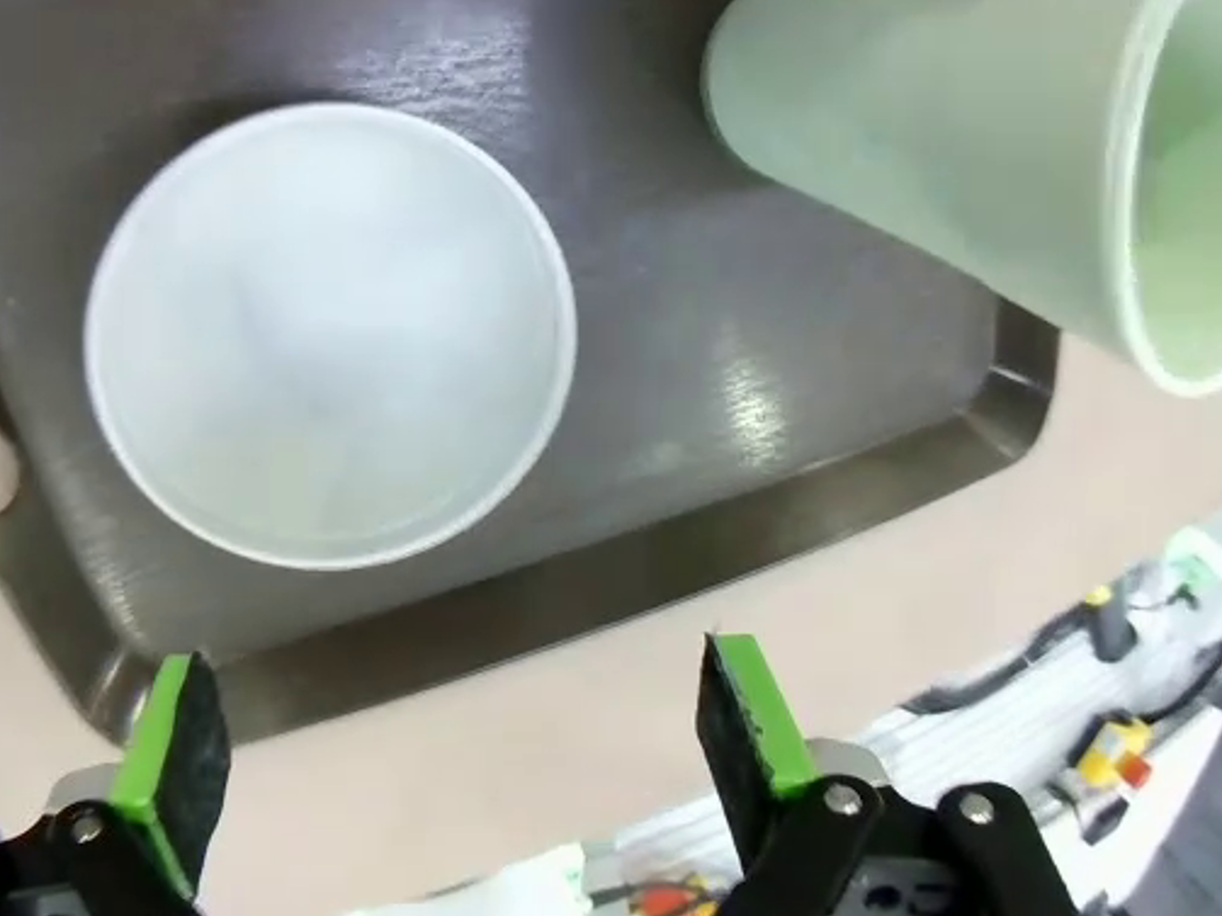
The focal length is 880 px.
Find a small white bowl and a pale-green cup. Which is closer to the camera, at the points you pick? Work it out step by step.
Small white bowl: pixel (329, 336), depth ≈ 24.4 cm
Pale-green cup: pixel (1079, 125), depth ≈ 11.6 cm
Depths: 11.6 < 24.4
Closer to the camera: pale-green cup
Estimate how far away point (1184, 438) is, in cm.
42.9
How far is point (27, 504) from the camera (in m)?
0.24
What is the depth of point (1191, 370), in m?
0.14
